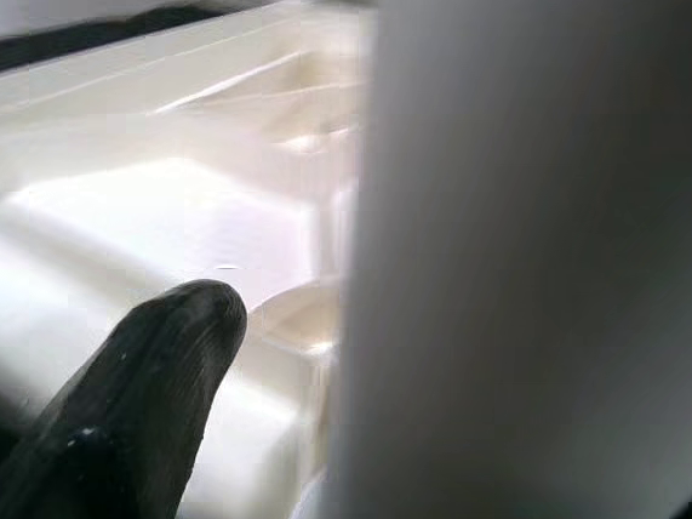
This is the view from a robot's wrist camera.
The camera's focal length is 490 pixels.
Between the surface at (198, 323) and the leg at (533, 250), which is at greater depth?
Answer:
surface at (198, 323)
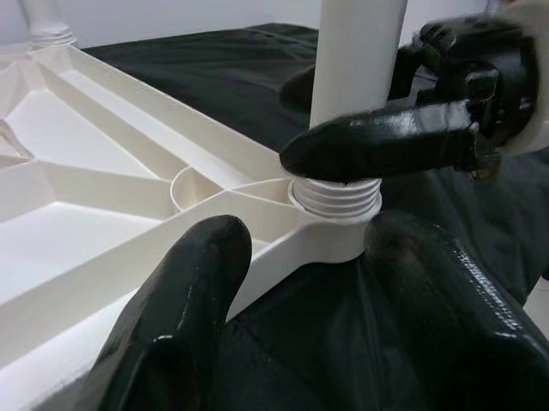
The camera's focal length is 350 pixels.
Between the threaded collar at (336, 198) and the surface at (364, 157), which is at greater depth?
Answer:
threaded collar at (336, 198)
